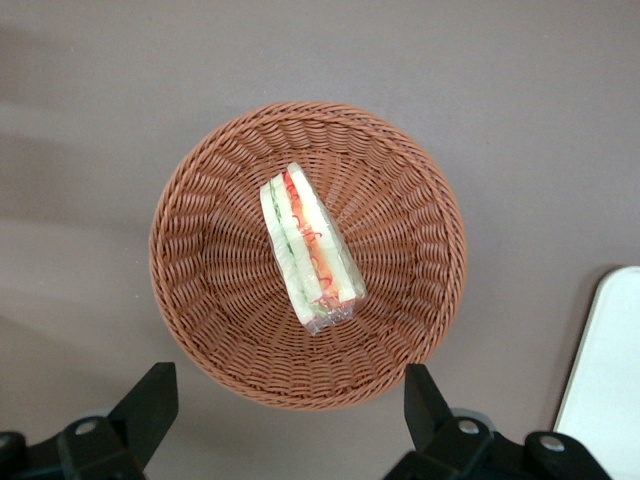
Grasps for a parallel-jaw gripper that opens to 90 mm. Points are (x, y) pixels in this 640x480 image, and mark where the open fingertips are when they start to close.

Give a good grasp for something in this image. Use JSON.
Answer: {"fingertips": [[269, 290], [356, 235]]}

